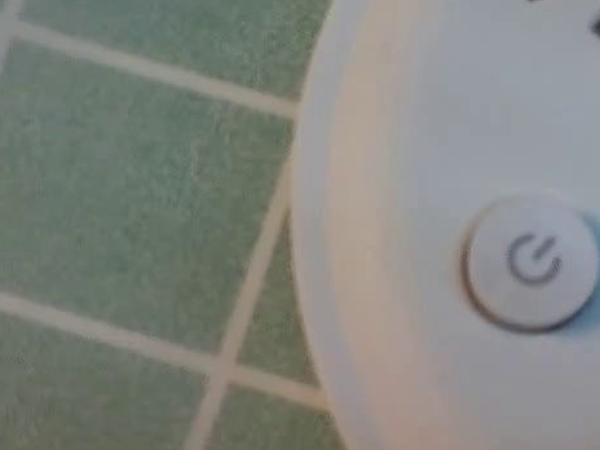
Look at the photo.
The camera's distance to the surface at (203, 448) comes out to 160 millimeters.
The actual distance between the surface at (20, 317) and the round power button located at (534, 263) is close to 76 millimeters.
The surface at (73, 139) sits 172 millimeters from the camera.
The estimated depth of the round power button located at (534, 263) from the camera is 130 millimeters.
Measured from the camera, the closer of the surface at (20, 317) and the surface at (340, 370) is the surface at (340, 370).
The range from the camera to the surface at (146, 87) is 173 millimeters.
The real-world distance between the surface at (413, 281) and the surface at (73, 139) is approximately 62 millimeters.
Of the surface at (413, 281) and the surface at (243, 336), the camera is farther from the surface at (243, 336).
